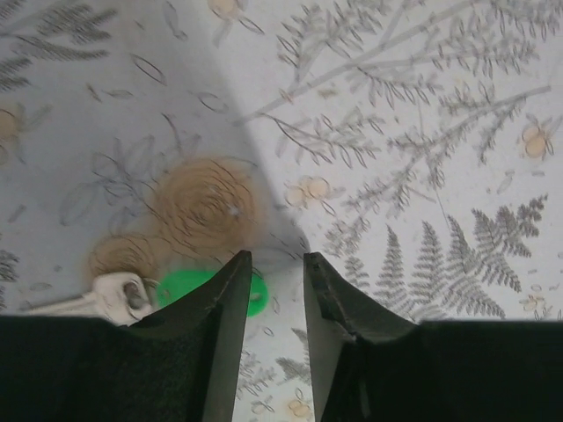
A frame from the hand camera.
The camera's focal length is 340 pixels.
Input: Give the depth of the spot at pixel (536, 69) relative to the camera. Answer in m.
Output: Estimated at 0.145 m.
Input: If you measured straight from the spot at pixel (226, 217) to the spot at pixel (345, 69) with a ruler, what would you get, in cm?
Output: Around 7.5 cm.
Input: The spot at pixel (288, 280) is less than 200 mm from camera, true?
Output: yes
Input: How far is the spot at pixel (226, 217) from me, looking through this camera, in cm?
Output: Approximately 14.3 cm.
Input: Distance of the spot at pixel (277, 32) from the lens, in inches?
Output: It's about 4.9 in away.
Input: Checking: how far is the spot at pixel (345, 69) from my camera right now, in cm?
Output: It's roughly 13.2 cm from the lens.
